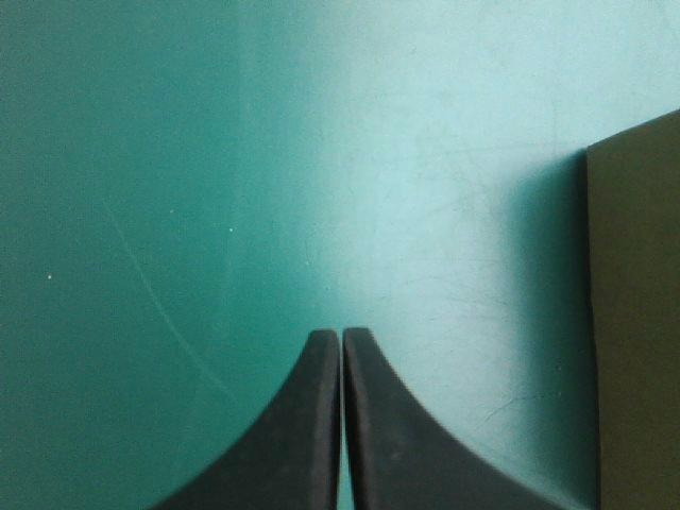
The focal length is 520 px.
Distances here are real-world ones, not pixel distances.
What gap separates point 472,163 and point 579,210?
59mm

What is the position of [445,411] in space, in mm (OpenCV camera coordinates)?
(52, 88, 253)

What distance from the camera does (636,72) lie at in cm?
27.4

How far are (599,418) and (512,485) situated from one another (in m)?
0.230

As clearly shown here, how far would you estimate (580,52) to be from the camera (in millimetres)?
274

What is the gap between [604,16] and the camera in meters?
0.276

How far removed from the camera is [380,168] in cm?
26.2

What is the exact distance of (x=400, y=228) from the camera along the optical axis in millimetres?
260

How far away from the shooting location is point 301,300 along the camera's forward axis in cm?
25.4

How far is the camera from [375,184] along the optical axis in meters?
0.261

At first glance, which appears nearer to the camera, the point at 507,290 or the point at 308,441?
the point at 308,441

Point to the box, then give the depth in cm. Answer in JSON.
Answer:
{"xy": [638, 319], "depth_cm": 22.4}

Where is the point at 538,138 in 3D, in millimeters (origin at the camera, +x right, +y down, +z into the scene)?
(102, -46, 268)

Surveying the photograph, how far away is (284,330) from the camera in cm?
25.2

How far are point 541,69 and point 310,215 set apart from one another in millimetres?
140

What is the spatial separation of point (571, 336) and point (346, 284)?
0.370 ft

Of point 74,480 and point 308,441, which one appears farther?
point 74,480

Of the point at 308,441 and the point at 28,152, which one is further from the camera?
the point at 28,152
